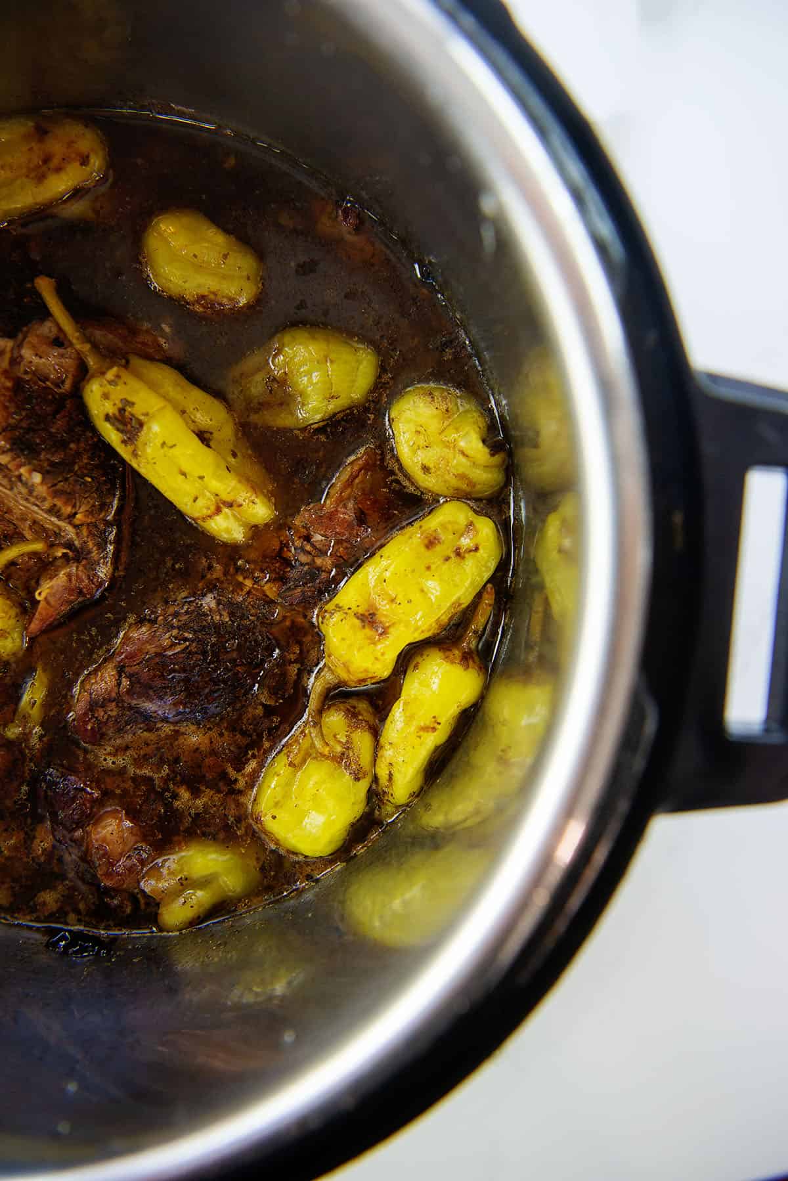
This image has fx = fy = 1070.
1. distance from camera to the pepper stem seen at 70,325? Use a full sentence.
From the viewpoint of this photo, the pepper stem seen at 70,325 is 27.2 cm away.
2. Give me the depth of the browned meat seen at 176,668. Use a full sentence.
The browned meat seen at 176,668 appears at a camera distance of 28.3 cm.
3. Say whether the yellow pepperoncini pepper seen at 170,436 is located less than 61 cm from the camera that shot this. Yes or no?
Yes.
4. Need depth of the surface at 322,746 from the camera. Use a full sentence.
The distance from the camera to the surface at 322,746 is 27.9 cm.
5. The surface at 190,420 is less than 53 cm from camera, true? Yes or no?
Yes.
6. Are the camera and the surface at 716,879 separated by more than 15 cm? Yes or no?
Yes.
7. From the camera, how far is the surface at 77,373? Use a full sentence.
As far as I can tell, the surface at 77,373 is 27.5 cm from the camera.
